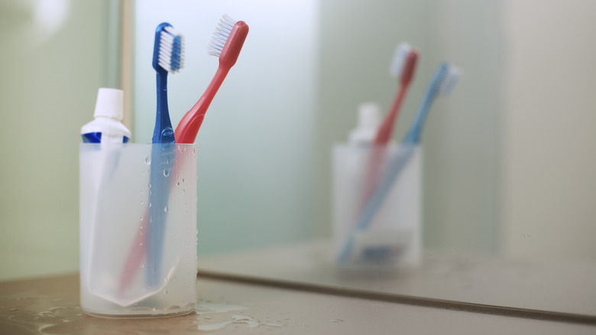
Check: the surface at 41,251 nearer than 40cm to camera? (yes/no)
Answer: no
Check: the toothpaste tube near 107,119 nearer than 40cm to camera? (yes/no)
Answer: no
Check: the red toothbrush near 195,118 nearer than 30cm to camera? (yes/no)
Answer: no
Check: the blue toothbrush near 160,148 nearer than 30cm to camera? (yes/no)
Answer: no
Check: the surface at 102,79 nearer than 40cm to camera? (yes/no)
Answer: no
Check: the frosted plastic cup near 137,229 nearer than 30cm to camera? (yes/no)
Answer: no
